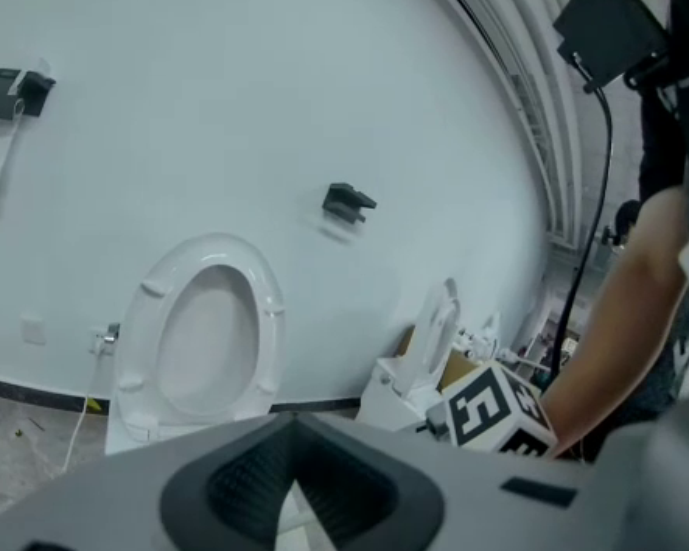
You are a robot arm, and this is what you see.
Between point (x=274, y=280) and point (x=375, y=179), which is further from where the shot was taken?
point (x=375, y=179)
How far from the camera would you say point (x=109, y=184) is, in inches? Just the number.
17.1
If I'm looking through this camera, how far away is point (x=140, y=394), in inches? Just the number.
12.1
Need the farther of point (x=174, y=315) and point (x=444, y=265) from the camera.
point (x=444, y=265)
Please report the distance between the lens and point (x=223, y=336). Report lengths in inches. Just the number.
18.4
